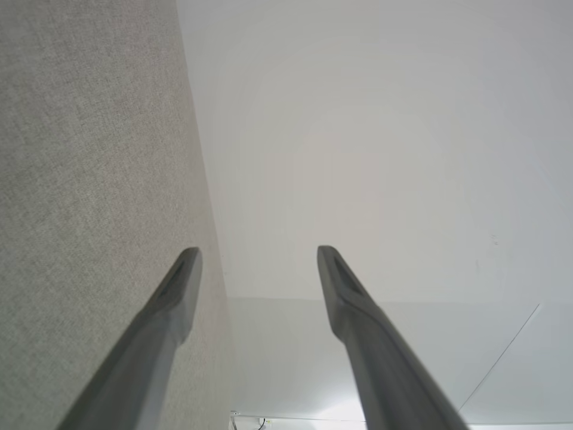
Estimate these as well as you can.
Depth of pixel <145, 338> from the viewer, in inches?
Approximately 2.5 in.
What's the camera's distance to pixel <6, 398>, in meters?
Estimated at 0.110 m.
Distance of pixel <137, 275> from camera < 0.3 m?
Yes
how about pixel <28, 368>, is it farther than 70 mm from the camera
Yes
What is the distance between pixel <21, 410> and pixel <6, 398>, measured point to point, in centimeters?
It's about 1.1 cm.
